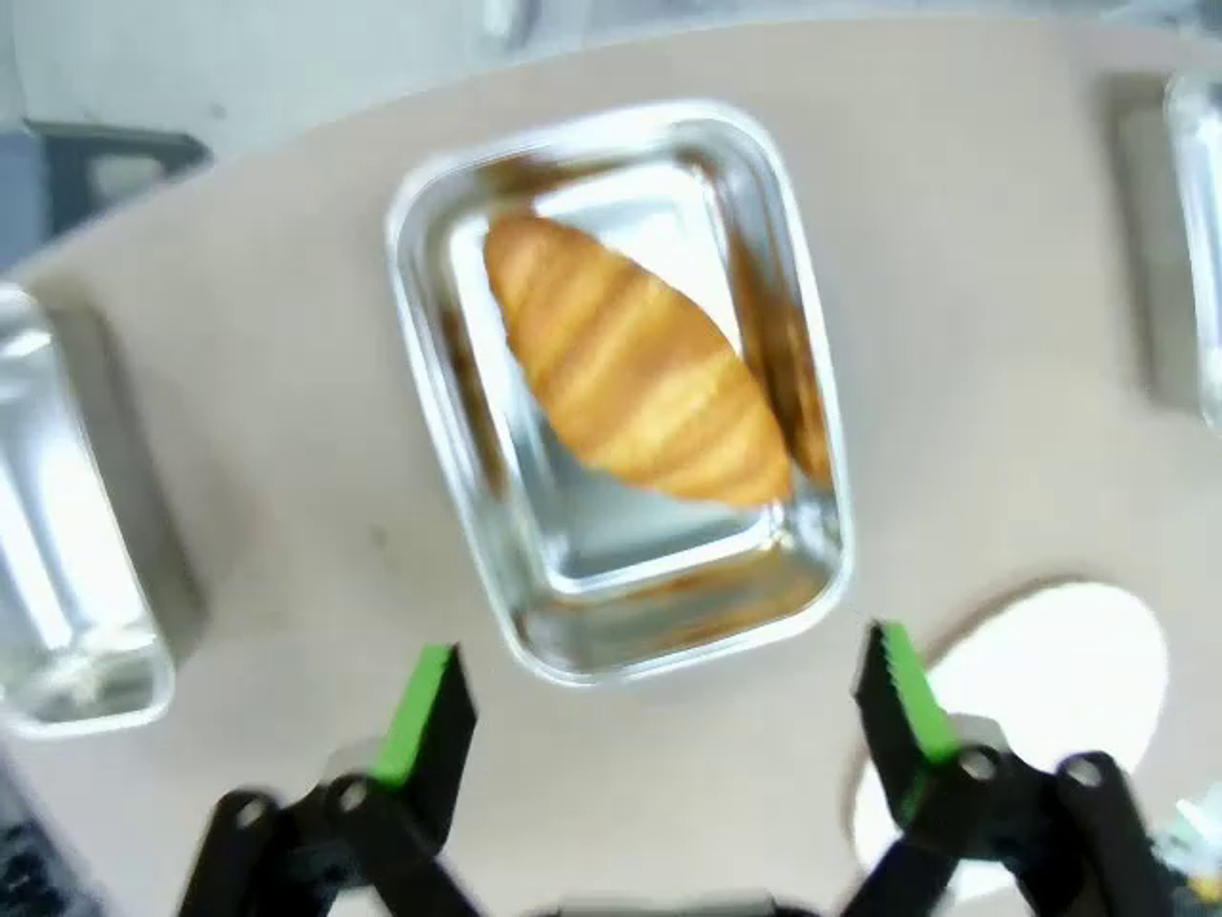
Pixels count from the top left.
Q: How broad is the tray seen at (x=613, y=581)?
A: Roughly 13.1 centimeters
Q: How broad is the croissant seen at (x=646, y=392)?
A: Roughly 6.4 centimeters
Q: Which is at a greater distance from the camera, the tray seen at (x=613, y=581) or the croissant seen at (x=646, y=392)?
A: The tray
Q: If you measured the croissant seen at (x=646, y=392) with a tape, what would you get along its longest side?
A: Roughly 13.0 centimeters
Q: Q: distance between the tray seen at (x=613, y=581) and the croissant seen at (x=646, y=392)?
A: Roughly 9.6 centimeters
